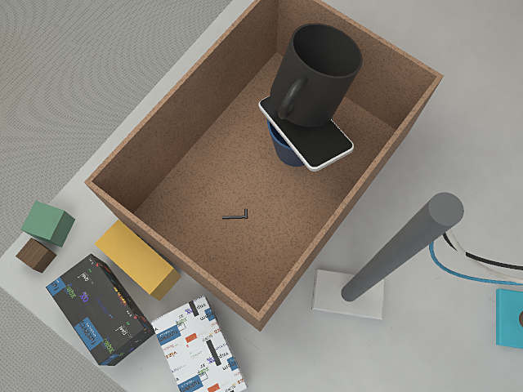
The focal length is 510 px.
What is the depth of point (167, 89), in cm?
83.1
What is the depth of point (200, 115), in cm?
74.8
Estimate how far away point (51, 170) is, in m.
1.77
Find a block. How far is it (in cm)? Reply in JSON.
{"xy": [48, 224], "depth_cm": 71.2}
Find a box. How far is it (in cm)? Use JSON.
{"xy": [198, 349], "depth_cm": 64.0}
